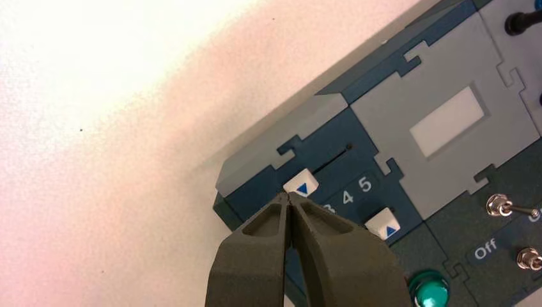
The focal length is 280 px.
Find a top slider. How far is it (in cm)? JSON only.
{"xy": [305, 187], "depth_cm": 17.1}
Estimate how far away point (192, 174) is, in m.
0.26
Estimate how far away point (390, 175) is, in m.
0.18
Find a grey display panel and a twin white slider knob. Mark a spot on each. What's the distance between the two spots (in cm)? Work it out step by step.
Grey display panel: at (448, 121), depth ≈ 18.2 cm
Twin white slider knob: at (383, 227), depth ≈ 17.5 cm
Difference in the image plane ≈ 8.3 cm
Depth difference = 18.2 − 17.5 = 0.7 cm
Straight-line distance = √(difference in the image plane² + depth difference²) = √(8.3² + 0.7²) = 8.3 cm
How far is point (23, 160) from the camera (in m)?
0.24
